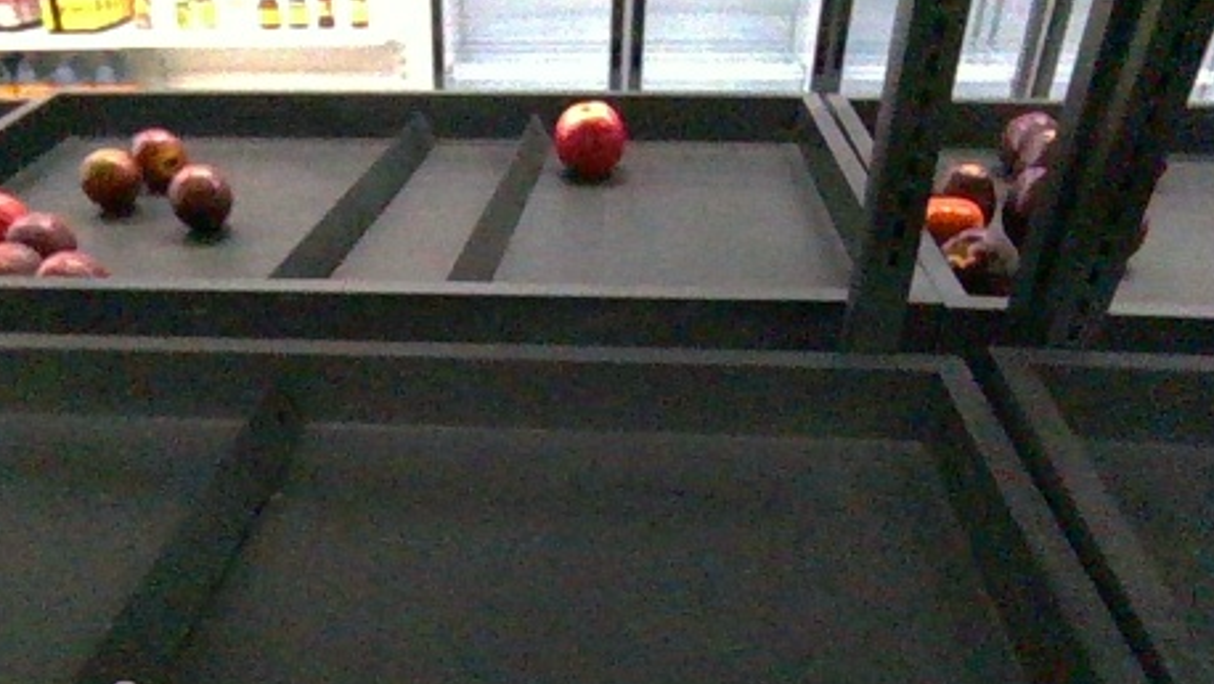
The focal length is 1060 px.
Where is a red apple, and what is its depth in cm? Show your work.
Position in the image: (589, 136)
Opposite edges: (591, 102), (591, 181)
Size in pixels = 181 - 102 = 79 px
Real size ≈ 10.8 cm
Distance from the camera = focal length × real size / size in pixels = 1060 × 10.8 / 79 = 144.9 cm
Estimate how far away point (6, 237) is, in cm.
119.1
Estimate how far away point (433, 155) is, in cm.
161.6
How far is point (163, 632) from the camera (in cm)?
70.0
